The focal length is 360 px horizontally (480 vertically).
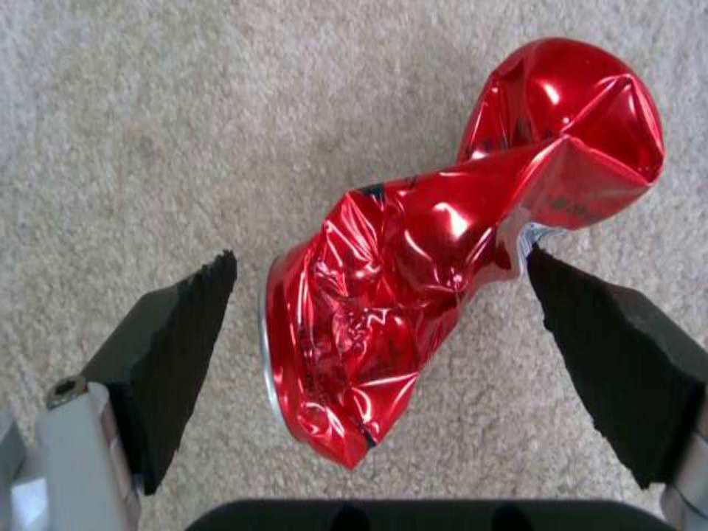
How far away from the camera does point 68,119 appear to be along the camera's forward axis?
18.9 centimetres

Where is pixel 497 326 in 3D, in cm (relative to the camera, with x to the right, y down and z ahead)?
(6.0, 1.9, 15.0)

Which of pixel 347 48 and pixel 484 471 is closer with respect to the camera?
pixel 484 471

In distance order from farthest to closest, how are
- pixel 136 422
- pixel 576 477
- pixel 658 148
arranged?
pixel 576 477, pixel 658 148, pixel 136 422

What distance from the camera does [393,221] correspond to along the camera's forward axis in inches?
4.24

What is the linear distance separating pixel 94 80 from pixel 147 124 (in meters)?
0.039

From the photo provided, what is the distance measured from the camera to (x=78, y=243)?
0.597 ft

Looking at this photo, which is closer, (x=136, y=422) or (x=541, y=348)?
(x=136, y=422)

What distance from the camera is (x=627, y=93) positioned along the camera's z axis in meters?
0.100

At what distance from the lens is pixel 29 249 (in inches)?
7.31

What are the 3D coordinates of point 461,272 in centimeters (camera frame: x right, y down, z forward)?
(3.1, 0.1, 10.4)

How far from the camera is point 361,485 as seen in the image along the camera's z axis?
5.98 inches

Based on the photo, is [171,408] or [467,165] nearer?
[171,408]

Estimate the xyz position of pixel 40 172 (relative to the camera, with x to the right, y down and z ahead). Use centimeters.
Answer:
(-16.4, -3.6, 18.9)

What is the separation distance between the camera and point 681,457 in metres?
0.071

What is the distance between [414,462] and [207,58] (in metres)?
0.174

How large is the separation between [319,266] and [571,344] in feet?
0.245

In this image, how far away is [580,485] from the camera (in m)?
0.140

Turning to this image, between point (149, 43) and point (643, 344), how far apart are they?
0.224 meters

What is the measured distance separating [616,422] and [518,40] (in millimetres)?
126

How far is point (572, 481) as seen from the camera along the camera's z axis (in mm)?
141

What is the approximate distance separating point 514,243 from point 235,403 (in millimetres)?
127

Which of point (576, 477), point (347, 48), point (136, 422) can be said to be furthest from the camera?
point (347, 48)
